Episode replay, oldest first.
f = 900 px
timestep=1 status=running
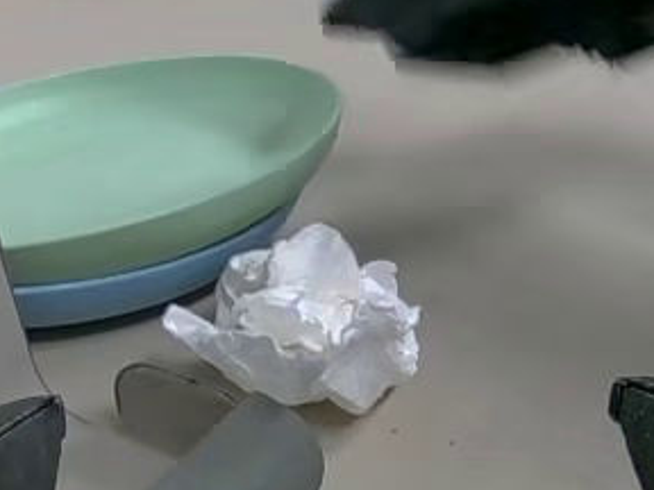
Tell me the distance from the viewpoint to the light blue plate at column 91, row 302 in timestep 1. ~10.3 in.
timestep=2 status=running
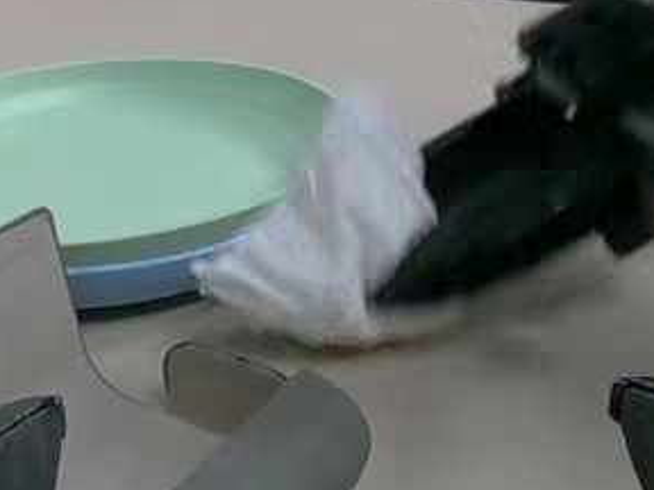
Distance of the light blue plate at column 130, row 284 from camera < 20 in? Yes.
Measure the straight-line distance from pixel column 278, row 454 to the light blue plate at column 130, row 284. ~4.2 in.
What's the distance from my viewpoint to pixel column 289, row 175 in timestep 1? ~11.5 in.
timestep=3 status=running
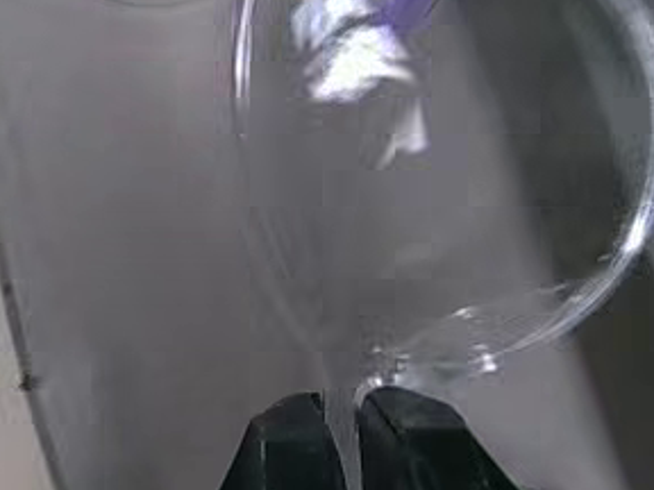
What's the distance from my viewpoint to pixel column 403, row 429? ~3.4 in.
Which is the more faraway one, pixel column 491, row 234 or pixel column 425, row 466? Pixel column 491, row 234.
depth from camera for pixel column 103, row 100 ~5.3 in.
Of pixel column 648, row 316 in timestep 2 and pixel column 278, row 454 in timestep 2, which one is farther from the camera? Pixel column 648, row 316 in timestep 2.
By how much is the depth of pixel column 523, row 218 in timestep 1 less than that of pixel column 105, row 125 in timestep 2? 2.6 in.
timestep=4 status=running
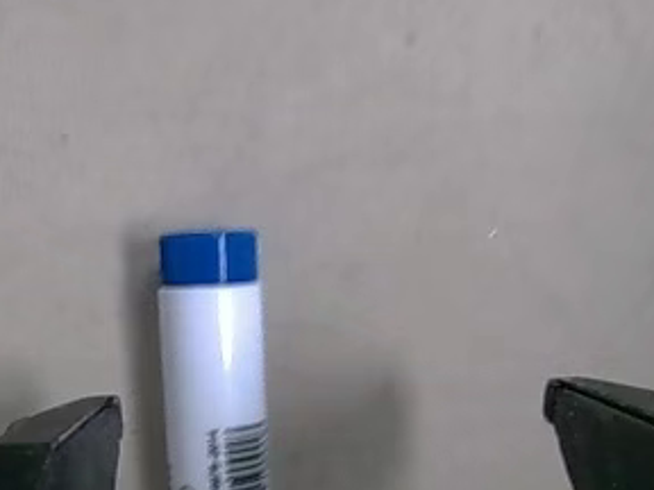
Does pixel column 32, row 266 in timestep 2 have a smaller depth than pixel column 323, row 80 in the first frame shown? Yes.
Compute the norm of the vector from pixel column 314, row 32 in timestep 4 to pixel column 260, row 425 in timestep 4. ~2.3 in.
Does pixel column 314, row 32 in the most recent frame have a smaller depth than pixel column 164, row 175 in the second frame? Yes.
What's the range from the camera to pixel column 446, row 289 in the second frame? ~9.8 in.
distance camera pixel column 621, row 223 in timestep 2 ~10.0 in.
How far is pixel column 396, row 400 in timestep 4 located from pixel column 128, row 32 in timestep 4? ~2.7 in.
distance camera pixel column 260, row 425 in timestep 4 ~4.8 in.
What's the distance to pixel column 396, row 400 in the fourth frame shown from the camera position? ~5.5 in.
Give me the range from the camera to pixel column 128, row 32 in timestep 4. ~5.2 in.
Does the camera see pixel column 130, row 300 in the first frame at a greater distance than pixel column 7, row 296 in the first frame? Yes.
